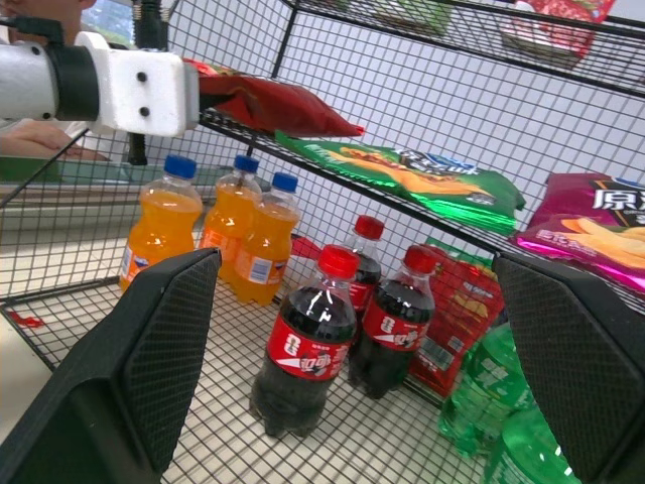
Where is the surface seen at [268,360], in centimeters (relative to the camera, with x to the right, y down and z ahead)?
(-3.9, 9.1, 30.6)

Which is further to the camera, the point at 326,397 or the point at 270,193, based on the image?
the point at 270,193

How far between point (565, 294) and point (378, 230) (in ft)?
1.090

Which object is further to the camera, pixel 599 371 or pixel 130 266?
pixel 130 266

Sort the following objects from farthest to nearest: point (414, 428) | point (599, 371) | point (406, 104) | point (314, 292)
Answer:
point (406, 104), point (414, 428), point (314, 292), point (599, 371)

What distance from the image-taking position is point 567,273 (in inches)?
3.01

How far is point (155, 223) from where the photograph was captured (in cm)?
36.1

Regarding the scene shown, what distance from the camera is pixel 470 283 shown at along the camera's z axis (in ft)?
1.574

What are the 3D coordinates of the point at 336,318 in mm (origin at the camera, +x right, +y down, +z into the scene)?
(13, 56, 293)

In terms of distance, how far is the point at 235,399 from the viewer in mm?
339

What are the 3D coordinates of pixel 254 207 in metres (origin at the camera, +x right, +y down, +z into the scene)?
(-0.072, -0.038, 0.445)

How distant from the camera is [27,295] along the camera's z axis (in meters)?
0.361

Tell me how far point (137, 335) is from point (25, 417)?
0.65 inches

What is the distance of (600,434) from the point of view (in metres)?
0.064

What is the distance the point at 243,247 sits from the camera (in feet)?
1.485

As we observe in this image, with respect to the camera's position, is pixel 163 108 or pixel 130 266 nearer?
pixel 163 108

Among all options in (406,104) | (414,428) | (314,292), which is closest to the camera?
(314,292)

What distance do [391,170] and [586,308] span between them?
0.695 ft

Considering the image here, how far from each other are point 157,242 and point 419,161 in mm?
244

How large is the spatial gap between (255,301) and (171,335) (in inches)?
16.50

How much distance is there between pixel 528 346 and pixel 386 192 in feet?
0.510

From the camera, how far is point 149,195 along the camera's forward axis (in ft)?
1.181

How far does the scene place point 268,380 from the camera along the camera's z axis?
306mm
